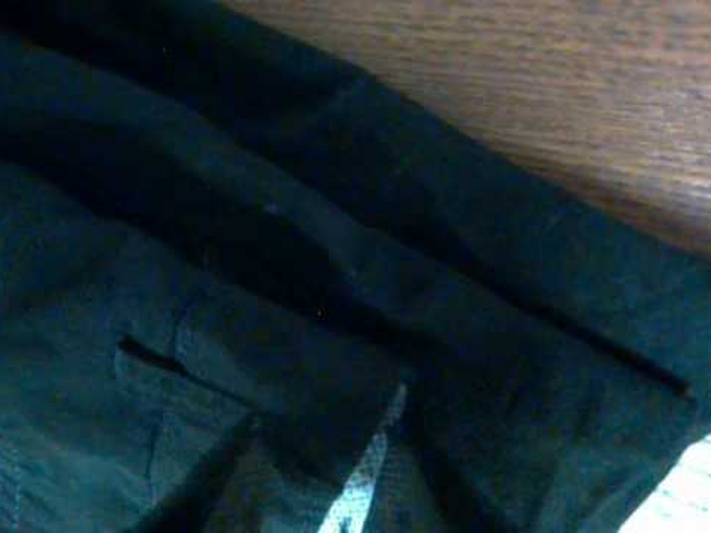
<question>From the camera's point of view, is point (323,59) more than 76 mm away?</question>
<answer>yes</answer>
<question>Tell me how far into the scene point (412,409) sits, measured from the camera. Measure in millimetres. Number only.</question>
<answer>117</answer>
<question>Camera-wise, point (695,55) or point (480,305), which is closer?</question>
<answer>point (695,55)</answer>
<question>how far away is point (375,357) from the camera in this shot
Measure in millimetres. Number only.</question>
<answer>119</answer>
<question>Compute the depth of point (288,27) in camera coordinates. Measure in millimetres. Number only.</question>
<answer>119</answer>
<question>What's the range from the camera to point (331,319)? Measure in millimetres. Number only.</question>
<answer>126</answer>
